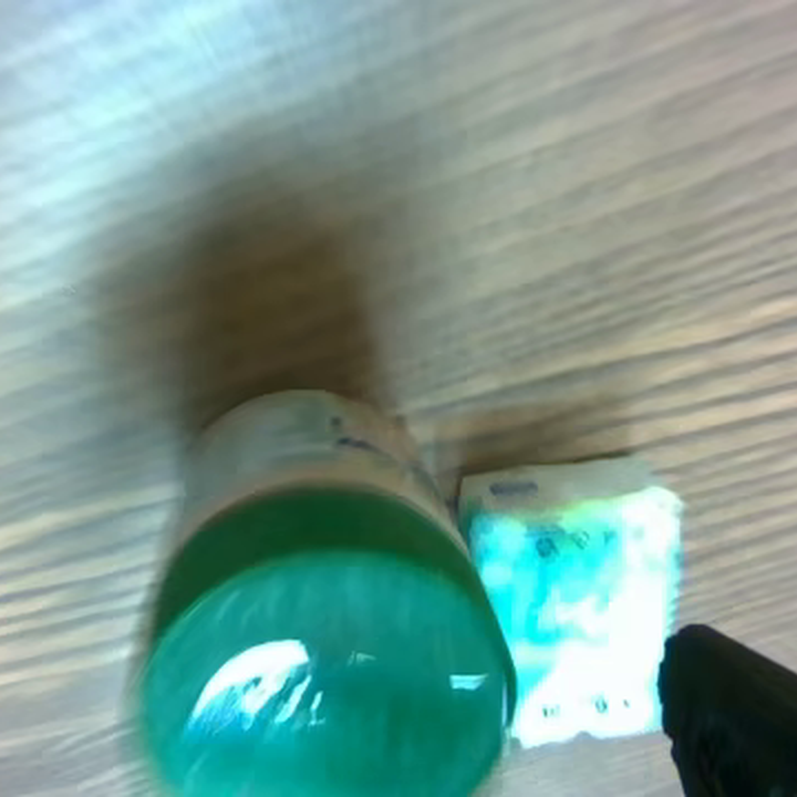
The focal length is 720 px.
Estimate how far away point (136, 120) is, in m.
0.16
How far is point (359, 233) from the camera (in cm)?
17.6
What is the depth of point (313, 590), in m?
0.11
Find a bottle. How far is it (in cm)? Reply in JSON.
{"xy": [328, 682], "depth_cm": 10.7}
